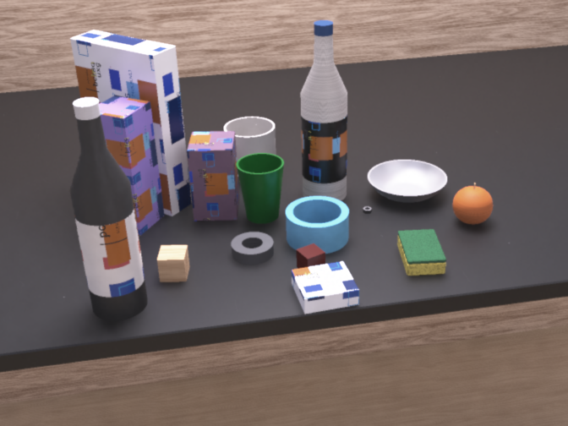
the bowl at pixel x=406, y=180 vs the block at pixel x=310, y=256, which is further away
the bowl
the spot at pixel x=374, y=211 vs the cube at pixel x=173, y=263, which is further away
the spot at pixel x=374, y=211
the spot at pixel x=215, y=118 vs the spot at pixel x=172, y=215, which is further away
the spot at pixel x=215, y=118
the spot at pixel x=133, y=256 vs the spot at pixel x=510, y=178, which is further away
the spot at pixel x=510, y=178
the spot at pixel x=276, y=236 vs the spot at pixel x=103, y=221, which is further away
the spot at pixel x=276, y=236
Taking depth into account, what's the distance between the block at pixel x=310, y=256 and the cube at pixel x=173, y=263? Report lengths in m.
~0.20 meters
